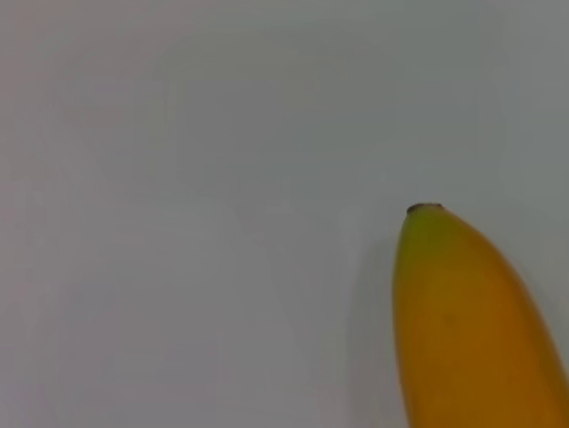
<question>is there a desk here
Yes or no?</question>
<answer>Yes</answer>
